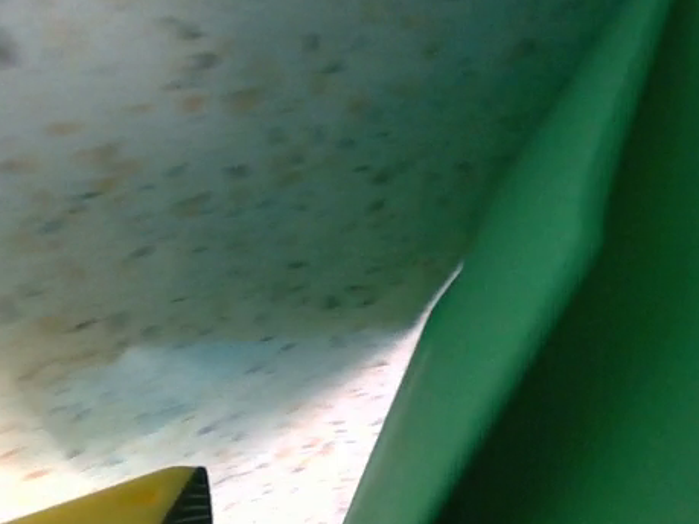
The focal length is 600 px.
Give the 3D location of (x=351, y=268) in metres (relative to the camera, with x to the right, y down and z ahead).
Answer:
(0.000, 0.001, 0.108)

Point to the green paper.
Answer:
(616, 361)

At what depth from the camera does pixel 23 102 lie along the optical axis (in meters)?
0.059

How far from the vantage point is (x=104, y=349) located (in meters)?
0.086

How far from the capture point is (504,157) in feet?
0.374

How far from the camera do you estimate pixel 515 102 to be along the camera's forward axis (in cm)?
10.6

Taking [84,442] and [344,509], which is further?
[344,509]

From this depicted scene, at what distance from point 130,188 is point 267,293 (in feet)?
0.109

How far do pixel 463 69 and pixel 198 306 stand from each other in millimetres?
55

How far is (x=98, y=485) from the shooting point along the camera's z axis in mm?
105

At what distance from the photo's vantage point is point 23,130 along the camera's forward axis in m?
0.060

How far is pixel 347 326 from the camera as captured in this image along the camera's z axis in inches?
4.71

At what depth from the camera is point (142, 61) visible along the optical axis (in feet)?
0.209

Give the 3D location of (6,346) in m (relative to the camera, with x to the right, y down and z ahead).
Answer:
(-0.045, 0.011, 0.075)

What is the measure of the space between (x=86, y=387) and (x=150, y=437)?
21mm

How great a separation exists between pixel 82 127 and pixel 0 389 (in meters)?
0.040

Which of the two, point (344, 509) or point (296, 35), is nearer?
point (296, 35)

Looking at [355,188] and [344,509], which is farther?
[344,509]
